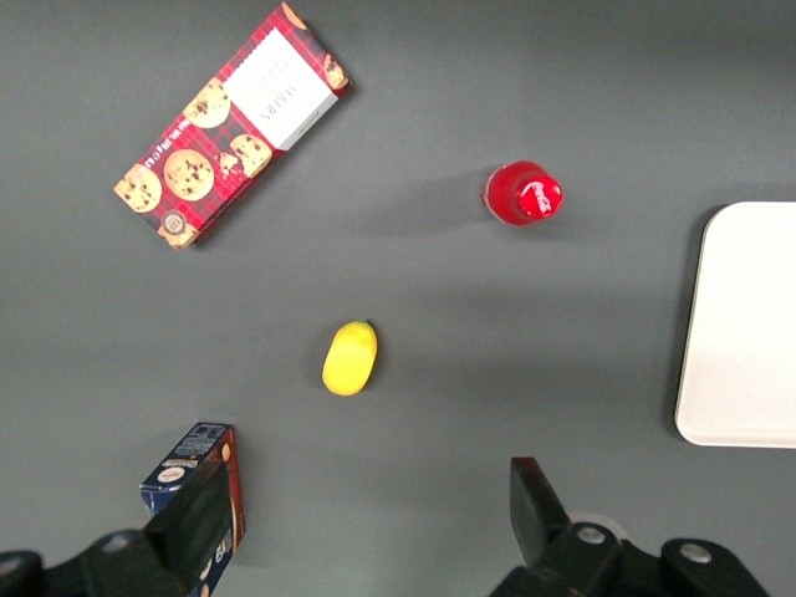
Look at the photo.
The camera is 50.2 cm above the tabletop.
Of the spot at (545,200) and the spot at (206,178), the spot at (206,178) is lower.
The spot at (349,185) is 0.0 cm above the tabletop.
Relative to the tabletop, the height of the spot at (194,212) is 3.8 cm.
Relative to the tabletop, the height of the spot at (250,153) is 3.7 cm.
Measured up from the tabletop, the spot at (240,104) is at 3.8 cm.
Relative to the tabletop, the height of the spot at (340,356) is 4.4 cm.
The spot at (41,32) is 0.0 cm above the tabletop.
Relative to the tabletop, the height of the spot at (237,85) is 3.8 cm.
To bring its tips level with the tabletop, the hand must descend 35.8 cm.
